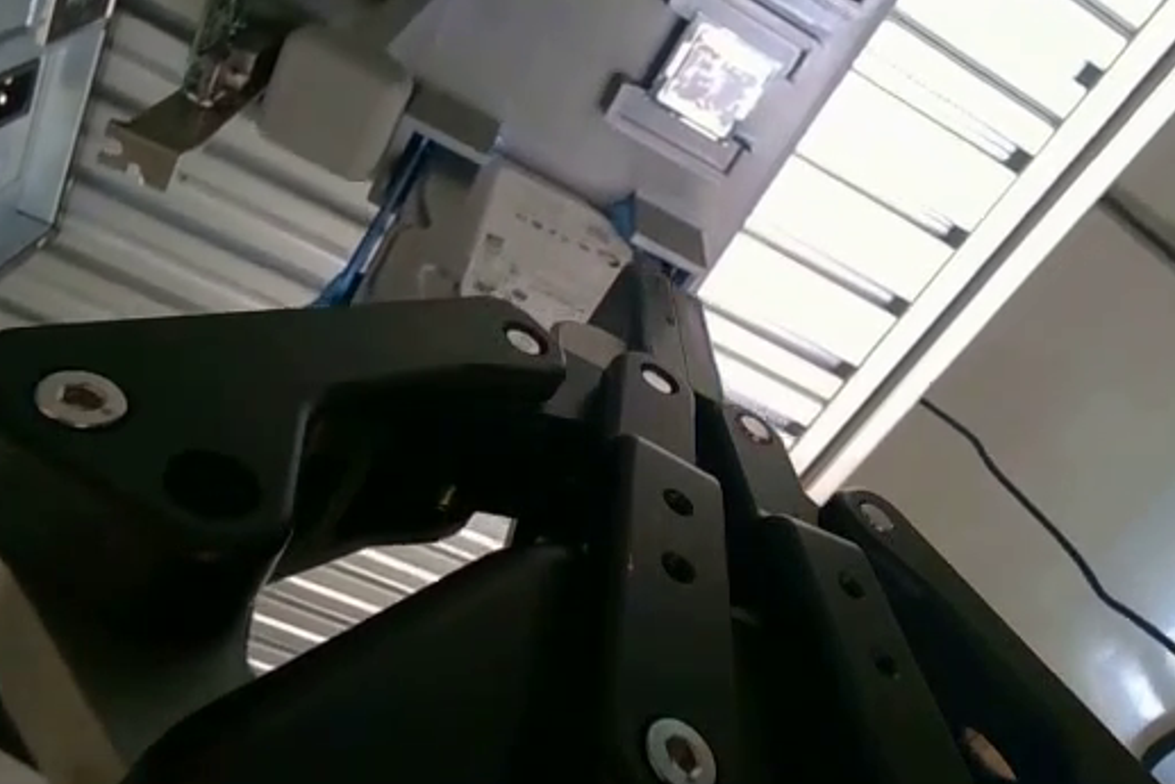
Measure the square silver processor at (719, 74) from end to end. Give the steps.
Physical span: about 3.6 cm
Opposite edges: (689, 123), (742, 37)
Span in pixels = sqrt((742 - 689)^2 + (123 - 37)^2) = 101 px
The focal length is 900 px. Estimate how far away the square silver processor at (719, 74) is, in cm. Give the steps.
Distance from the camera = focal length * physical span / span in pixels = 900 * 3.6 / 101 = 32.1 cm
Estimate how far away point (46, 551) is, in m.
0.066
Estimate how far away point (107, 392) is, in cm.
7.2
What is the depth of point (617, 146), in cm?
35.5
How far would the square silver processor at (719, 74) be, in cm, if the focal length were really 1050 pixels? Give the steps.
Distance from the camera = focal length * physical span / span in pixels = 1050 * 3.6 / 101 = 37.4 cm
